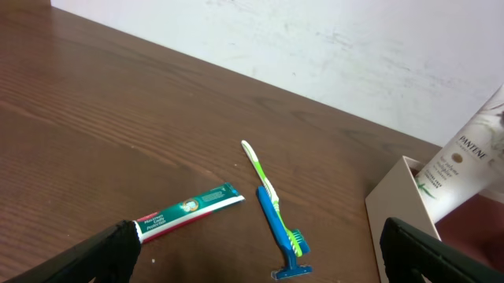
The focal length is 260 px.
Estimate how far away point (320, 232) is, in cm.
30.9
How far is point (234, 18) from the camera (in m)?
0.54
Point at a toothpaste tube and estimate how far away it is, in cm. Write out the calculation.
Location: (156, 224)
Edge pixels: (184, 201), (192, 221)
Span in pixels = √((192 − 184)² + (221 − 201)²) = 22 px
Actual span ≈ 2.1 cm
Depth = focal length × actual span / span in pixels = 260 × 2.1 / 22 = 24.8 cm
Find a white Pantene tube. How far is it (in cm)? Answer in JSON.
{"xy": [465, 168], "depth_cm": 24.8}
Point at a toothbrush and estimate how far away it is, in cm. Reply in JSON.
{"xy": [298, 243], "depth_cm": 27.2}
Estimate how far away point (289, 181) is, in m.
0.36
